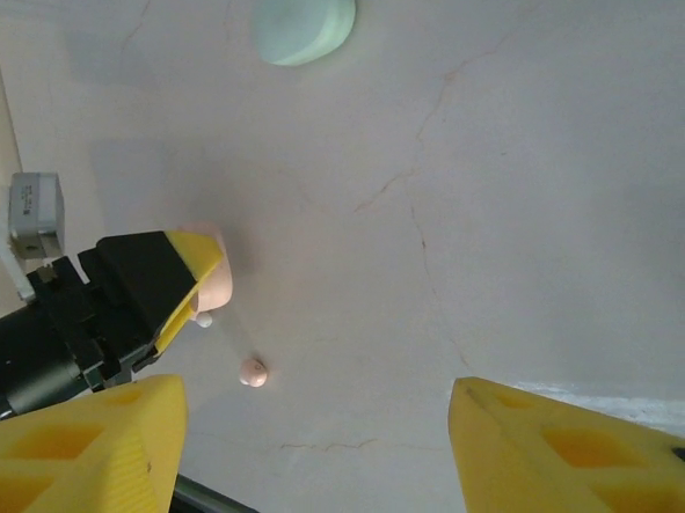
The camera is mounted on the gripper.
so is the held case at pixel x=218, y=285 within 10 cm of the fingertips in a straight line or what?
Nope.
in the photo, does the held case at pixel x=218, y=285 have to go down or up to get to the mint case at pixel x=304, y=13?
up
